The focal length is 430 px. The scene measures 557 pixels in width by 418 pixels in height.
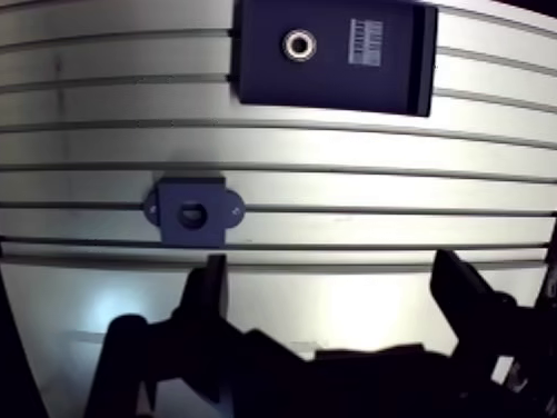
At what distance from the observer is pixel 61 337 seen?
0.539 m

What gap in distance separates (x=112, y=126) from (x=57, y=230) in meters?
0.159

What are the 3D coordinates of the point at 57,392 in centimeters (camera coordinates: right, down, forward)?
(-35.7, 30.0, 57.9)

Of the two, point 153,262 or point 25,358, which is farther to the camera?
point 25,358

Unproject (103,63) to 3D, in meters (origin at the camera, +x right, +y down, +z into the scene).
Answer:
(-0.192, -0.163, 0.427)

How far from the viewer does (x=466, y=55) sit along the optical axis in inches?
17.89

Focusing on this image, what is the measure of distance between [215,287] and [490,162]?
474 millimetres

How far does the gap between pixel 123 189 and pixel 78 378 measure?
12.72 inches

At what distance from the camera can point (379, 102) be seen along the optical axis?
458 millimetres

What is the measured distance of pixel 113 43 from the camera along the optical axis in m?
0.420

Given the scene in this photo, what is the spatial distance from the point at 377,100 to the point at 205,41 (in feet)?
0.654

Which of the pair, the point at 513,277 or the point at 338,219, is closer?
the point at 338,219

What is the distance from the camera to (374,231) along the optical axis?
0.522 metres

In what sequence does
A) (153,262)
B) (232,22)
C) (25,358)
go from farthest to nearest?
(25,358) → (153,262) → (232,22)

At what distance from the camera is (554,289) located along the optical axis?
0.557 m

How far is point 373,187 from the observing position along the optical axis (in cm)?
50.1

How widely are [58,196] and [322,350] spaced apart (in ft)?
1.340

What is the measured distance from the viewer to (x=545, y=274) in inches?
21.83

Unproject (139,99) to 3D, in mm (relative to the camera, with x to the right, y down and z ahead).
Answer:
(-153, -122, 446)

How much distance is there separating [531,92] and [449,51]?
0.430ft

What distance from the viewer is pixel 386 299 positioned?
548mm

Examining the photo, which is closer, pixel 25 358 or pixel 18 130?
pixel 18 130

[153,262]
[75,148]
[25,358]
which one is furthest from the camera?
[25,358]
